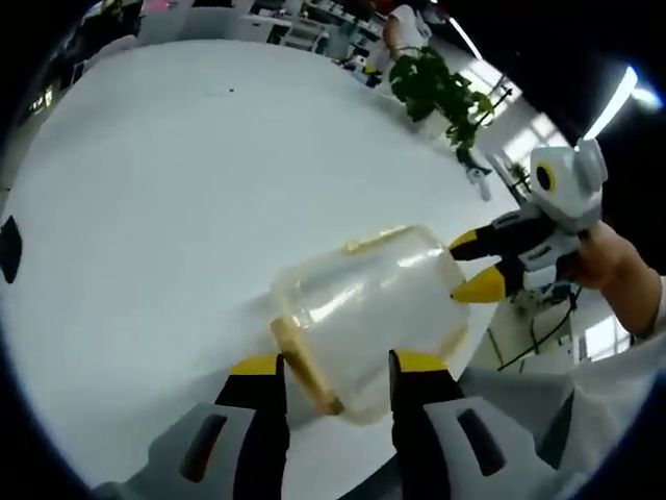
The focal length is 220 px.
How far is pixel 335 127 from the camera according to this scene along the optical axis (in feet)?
1.234

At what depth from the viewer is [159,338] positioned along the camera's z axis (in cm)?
11.8

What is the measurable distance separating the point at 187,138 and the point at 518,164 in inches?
194.94

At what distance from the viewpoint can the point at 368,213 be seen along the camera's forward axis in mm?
294

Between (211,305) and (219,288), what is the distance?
1.7cm

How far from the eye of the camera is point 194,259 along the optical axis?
0.528 feet

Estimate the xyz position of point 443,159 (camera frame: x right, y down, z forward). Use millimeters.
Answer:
(343, -296, 620)

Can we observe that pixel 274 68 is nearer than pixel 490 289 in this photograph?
No

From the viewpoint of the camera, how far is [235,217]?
19.9 cm

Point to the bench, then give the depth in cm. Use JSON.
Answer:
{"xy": [157, 208], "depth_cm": 15.9}

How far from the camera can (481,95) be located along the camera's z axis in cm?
46.7

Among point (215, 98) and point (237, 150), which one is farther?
point (215, 98)

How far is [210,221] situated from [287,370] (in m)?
0.151

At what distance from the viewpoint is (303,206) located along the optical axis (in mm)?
245

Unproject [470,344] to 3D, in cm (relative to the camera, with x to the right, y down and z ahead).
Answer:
(20.5, 14.5, 27.6)

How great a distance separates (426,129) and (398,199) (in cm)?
39.1

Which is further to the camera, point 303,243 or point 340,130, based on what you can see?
point 340,130

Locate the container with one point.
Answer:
(369, 313)

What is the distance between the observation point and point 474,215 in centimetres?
51.2
